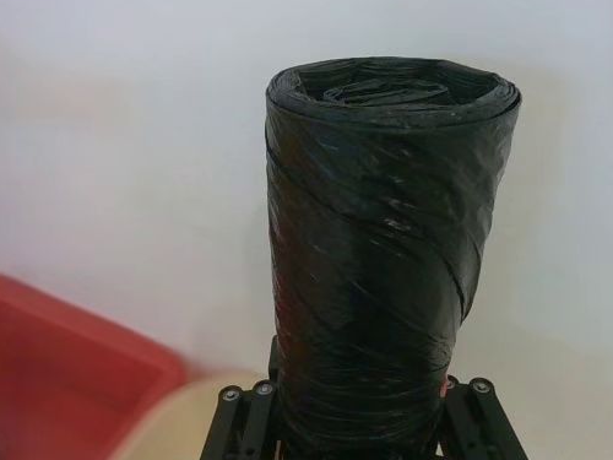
Need to know how much deeper the surface at <226, 342> is than the surface at <305, 125>. (Unit: m) Roughly is fine.
=> 0.18 meters.
is the surface at <529, 139> behind the surface at <386, 385> depth-wise
Write 1 for yes and 0 for no.
=> 1
how far away is the surface at <96, 319> from the surface at <305, 125>
(Unit: m) Roughly is fine.
=> 0.23 meters.
how far between the surface at <237, 432> and the surface at <529, 139>
(Unit: m) Roughly is fine.
=> 0.13 meters.
How far is the surface at <237, 432> from me, looking through this camera in m? Roughly is fine.
=> 0.13 meters.
If you measured straight from the surface at <386, 385> to the surface at <226, 342> with a ruler, what would you get in m? Roughly is fine.
=> 0.17 meters.
depth of the surface at <96, 319>
(Unit: m) Roughly is fine.
=> 0.27 meters.
Guess how far the surface at <171, 280> is from the lens. (Unit: m) Roughly is fine.
=> 0.26 meters.
